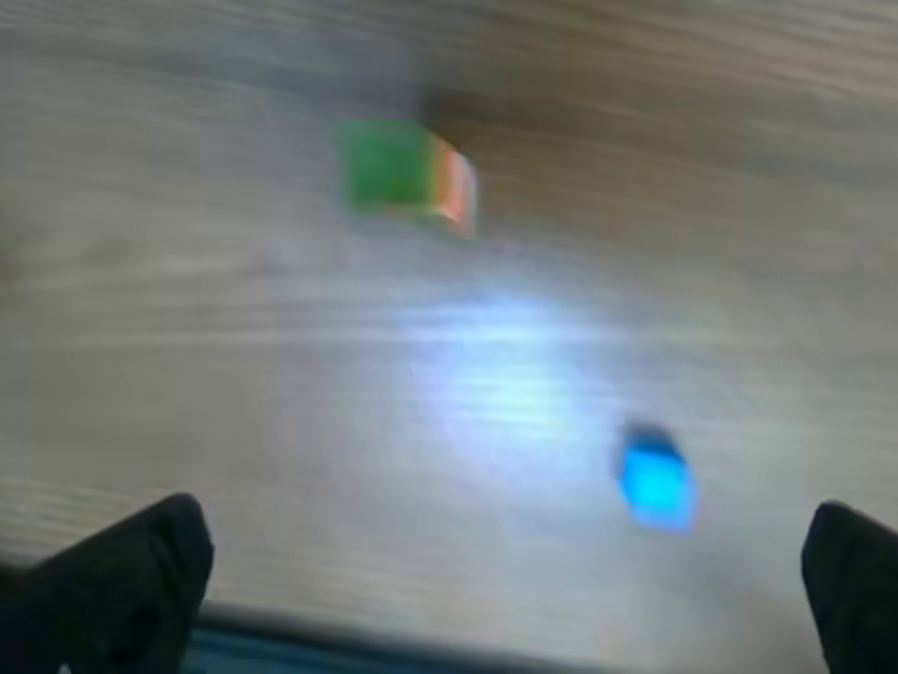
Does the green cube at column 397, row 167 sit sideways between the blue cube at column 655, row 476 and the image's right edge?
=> no
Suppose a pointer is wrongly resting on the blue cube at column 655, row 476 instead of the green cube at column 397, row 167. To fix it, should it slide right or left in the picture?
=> left
